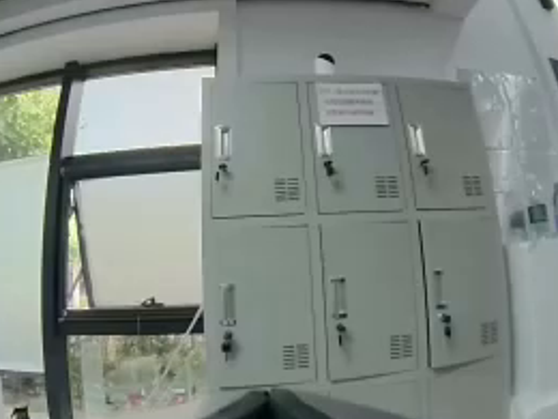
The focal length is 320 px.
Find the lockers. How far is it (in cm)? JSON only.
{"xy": [353, 261], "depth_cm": 86.3}
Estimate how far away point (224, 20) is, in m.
1.479
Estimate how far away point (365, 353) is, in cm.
82.1
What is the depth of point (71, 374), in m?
1.545
